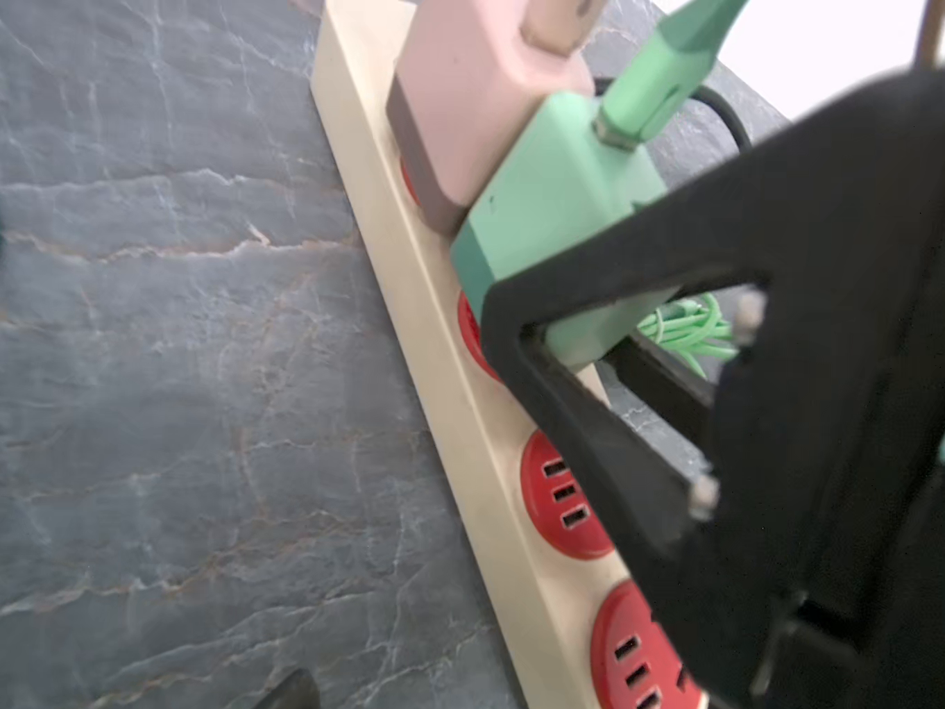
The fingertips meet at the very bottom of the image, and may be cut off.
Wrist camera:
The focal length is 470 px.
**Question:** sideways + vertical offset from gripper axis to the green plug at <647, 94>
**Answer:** Right 0.023 metres, then up 0.099 metres

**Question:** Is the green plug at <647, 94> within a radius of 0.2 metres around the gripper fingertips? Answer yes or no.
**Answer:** Yes

